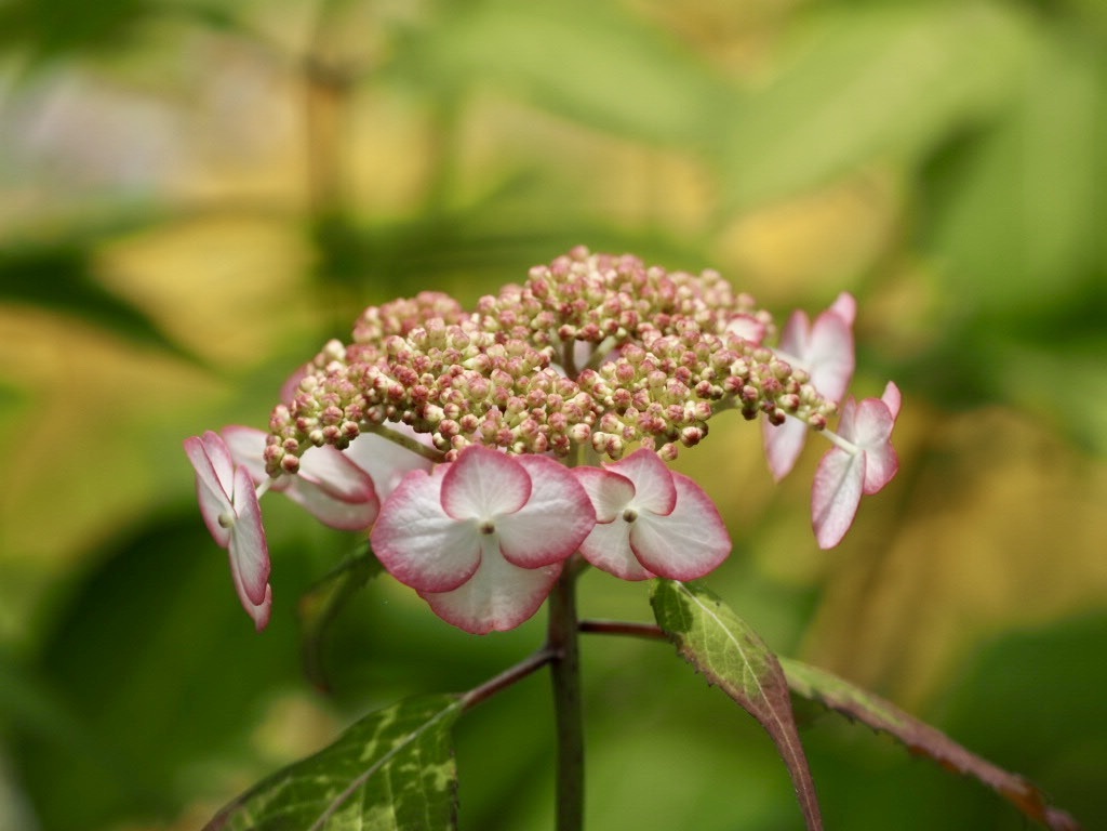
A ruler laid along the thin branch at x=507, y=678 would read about 0.6 in.
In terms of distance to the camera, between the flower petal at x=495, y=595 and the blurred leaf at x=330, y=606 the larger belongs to the blurred leaf.
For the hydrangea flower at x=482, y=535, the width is 1.1 in.
